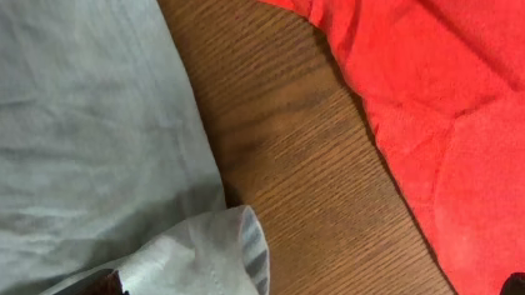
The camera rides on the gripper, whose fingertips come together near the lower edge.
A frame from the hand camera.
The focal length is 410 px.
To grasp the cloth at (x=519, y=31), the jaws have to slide right.
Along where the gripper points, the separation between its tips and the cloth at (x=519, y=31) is 10.6 cm.
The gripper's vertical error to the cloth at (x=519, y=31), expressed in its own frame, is 4.3 cm up.
